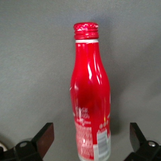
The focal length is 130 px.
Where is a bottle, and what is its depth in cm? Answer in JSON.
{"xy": [90, 90], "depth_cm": 14.0}
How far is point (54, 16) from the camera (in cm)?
15.7
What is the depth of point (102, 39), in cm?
16.8
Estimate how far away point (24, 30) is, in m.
0.161
